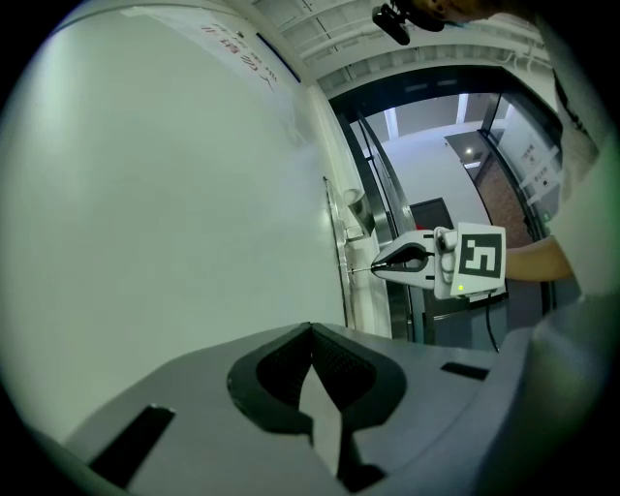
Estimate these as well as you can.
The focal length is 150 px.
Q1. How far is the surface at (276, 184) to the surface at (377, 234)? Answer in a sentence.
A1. The distance of the surface at (276, 184) from the surface at (377, 234) is about 20.4in.

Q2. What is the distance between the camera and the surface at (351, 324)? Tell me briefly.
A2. The camera depth at the surface at (351, 324) is 8.5in.

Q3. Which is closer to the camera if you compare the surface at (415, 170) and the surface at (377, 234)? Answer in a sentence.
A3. Of the surface at (415, 170) and the surface at (377, 234), the shallower in depth is the surface at (377, 234).

